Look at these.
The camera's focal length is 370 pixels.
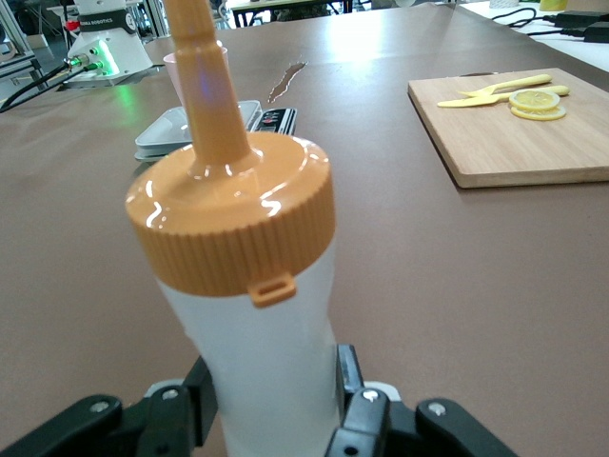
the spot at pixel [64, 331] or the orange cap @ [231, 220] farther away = The spot at pixel [64, 331].
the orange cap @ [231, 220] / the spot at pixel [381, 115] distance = 0.515 meters.
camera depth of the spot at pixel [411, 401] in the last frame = 0.201 meters.
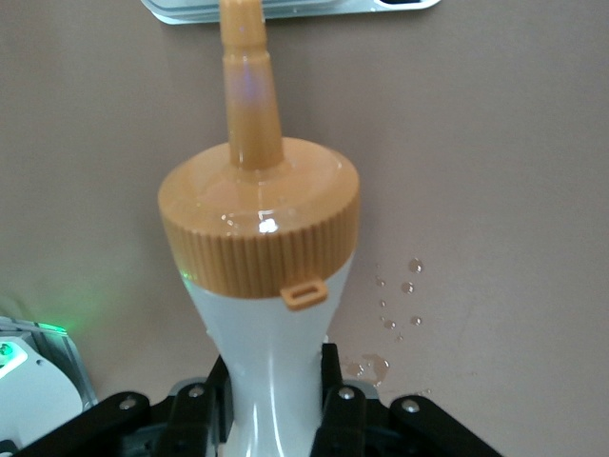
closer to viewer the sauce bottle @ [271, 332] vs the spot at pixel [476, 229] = The sauce bottle @ [271, 332].
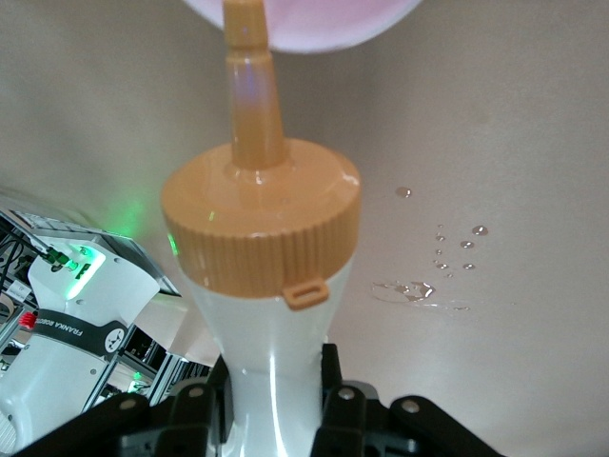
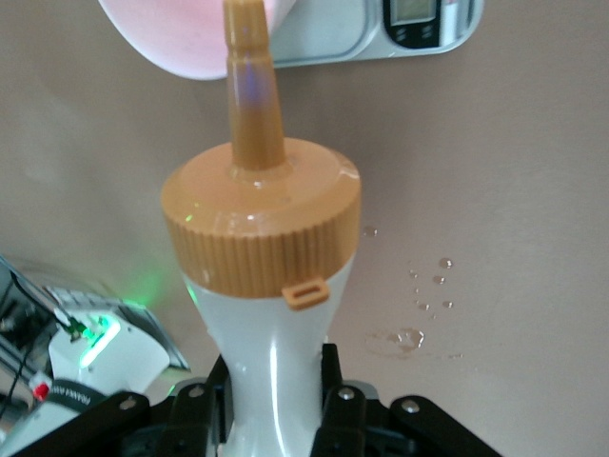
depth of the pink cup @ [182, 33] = 0.151 meters.
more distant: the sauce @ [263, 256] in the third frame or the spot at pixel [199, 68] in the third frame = The spot at pixel [199, 68] in the third frame.
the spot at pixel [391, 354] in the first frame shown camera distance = 0.225 meters.
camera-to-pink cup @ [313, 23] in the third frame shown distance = 0.198 meters.
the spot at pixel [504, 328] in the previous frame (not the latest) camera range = 0.438 meters.
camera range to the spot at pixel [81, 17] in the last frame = 0.290 meters.
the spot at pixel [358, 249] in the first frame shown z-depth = 0.308 meters.
